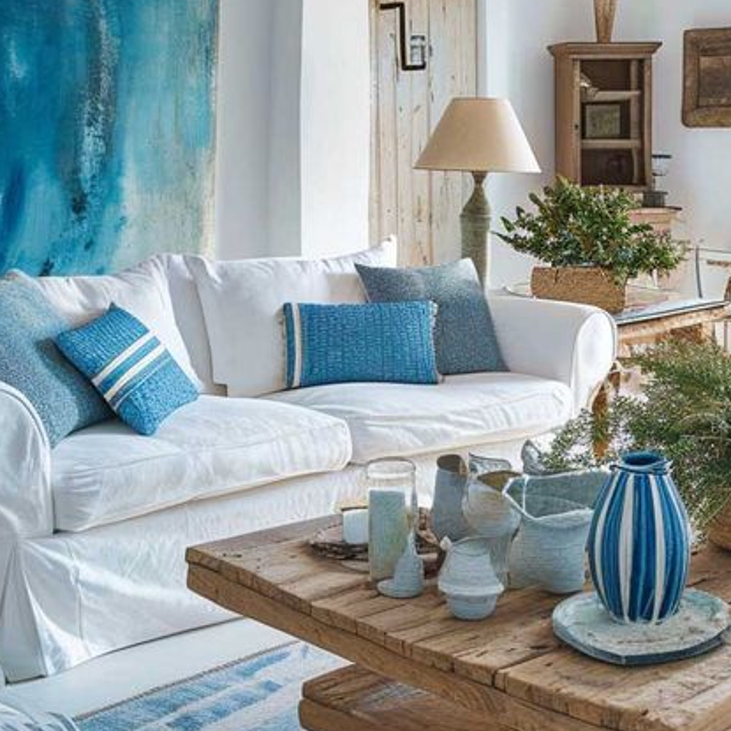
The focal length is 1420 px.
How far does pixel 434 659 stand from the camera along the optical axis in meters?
2.08

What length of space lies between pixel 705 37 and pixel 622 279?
2.72 metres

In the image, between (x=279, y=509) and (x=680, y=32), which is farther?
(x=680, y=32)

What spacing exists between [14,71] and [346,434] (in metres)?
2.21

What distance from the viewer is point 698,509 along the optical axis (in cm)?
238

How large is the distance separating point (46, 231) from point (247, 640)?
234 centimetres

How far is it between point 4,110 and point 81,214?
481 mm

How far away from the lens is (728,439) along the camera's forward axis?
2.40 m

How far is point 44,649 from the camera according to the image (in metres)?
3.28

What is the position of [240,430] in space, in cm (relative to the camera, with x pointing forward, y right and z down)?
(365, -31, 16)

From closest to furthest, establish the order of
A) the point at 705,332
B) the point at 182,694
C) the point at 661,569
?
the point at 661,569 < the point at 182,694 < the point at 705,332

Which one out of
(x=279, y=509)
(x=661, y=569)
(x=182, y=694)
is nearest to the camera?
(x=661, y=569)

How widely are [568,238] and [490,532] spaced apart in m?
2.50

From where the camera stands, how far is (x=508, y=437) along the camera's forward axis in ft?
13.8

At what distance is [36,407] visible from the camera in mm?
3439

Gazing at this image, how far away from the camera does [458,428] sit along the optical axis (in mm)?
4066

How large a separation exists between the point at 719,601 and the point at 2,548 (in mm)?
1724

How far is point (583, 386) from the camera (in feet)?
14.7

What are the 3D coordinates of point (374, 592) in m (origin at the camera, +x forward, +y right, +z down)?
(2.35, 0.02, 0.37)

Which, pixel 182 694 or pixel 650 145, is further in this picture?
pixel 650 145

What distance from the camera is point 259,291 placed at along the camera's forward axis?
430 cm

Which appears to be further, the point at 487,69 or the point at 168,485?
the point at 487,69

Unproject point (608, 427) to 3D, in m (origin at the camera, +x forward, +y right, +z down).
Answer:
(2.57, 0.44, 0.11)
